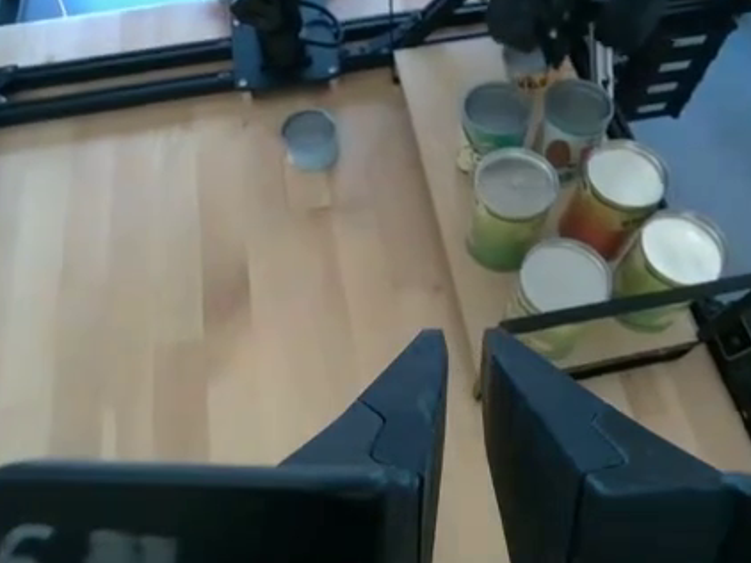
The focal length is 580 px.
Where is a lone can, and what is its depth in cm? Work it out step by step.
Pixel: (308, 139)
Opposite edges: (310, 111), (310, 170)
Size in pixels = 170 − 111 = 59 px
Real size ≈ 6.6 cm
Distance from the camera = focal length × real size / size in pixels = 580 × 6.6 / 59 = 64.9 cm
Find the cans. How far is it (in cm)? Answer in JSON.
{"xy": [581, 195], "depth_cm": 49.1}
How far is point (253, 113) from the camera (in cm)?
68.8
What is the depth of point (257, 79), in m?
0.684
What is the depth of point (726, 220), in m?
1.579
